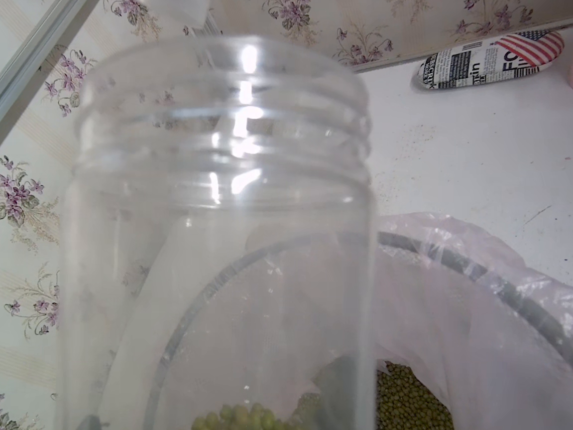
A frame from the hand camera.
**Question:** Depth of point column 414, row 318 from the viewer? I need it in cm. Answer in JSON.
**Answer:** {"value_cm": 22.8}

**Question:** Could you estimate how far point column 548, row 247 is from the camera? I need it in cm. Answer in JSON.
**Answer:** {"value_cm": 44.2}

**Question:** Depth to point column 16, row 320, please. I need it in cm. Answer in JSON.
**Answer:** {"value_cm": 46.0}

**Question:** Compute the norm of the vector from point column 16, row 320 to point column 425, row 270. I need it in cm. Answer in JSON.
**Answer:** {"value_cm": 59.2}

**Question:** Please report the distance between the lens and point column 378, row 55. I need it in cm. Answer in JSON.
**Answer:** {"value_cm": 79.8}

**Question:** Tell me if point column 506, row 148 is farther away than point column 112, row 256. Answer in JSON.
**Answer:** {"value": true}

**Question:** Could you estimate how far point column 425, row 270 is from the camera? I need it in cm. Answer in JSON.
**Answer:** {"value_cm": 19.7}

